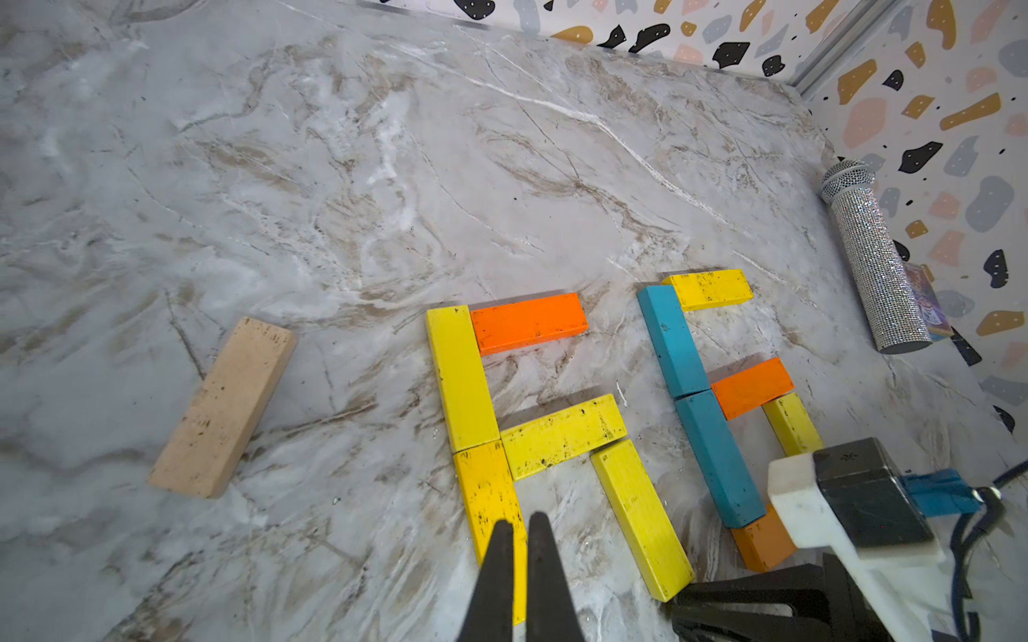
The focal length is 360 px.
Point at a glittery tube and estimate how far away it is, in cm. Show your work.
Location: (890, 306)
Opposite edges: (839, 162), (905, 352)
Apparent size = √((905 − 839)² + (352 − 162)²) = 201 px
True size ≈ 21.9 cm
Depth = focal length × true size ÷ apparent size = 360 × 21.9 ÷ 201 = 39.2 cm
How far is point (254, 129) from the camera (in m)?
0.268
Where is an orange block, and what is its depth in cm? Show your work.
Location: (533, 322)
Opposite edges: (525, 301), (534, 344)
Apparent size = √((534 − 525)² + (344 − 301)²) = 44 px
True size ≈ 3.1 cm
Depth = focal length × true size ÷ apparent size = 360 × 3.1 ÷ 44 = 25.4 cm
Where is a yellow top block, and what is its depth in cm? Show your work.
Location: (655, 544)
Opposite edges: (622, 530), (664, 511)
Apparent size = √((664 − 622)² + (530 − 511)²) = 46 px
True size ≈ 3.2 cm
Depth = focal length × true size ÷ apparent size = 360 × 3.2 ÷ 46 = 25.0 cm
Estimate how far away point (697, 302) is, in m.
0.319
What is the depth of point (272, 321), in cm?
22.4
